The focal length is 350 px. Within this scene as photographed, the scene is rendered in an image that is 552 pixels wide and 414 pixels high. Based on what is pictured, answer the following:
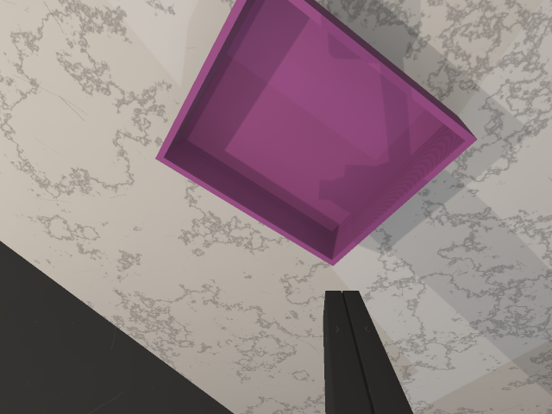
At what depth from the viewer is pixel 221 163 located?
0.957 ft

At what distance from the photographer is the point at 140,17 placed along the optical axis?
24.2 centimetres

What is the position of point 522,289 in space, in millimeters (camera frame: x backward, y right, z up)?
(-334, 233, -78)

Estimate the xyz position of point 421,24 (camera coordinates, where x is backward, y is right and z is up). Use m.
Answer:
(-0.223, 0.092, 0.115)

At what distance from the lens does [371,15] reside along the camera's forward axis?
0.224 metres

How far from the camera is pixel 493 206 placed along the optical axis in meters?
0.289

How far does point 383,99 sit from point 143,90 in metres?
0.179

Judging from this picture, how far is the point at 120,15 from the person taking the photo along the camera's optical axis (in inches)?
9.56

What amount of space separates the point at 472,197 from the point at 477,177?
18mm

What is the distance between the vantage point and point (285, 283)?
1.215 ft

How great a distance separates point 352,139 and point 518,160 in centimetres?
12.5

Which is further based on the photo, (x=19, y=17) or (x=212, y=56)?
(x=19, y=17)

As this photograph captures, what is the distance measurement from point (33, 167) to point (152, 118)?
0.449ft

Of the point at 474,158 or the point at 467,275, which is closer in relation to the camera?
the point at 474,158

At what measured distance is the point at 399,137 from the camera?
263 mm

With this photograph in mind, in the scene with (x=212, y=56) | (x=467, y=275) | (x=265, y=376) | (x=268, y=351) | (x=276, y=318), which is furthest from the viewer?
(x=265, y=376)

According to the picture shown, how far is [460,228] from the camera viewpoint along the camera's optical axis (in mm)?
305

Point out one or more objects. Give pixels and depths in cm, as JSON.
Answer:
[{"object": "tray", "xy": [309, 127], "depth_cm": 26.7}]
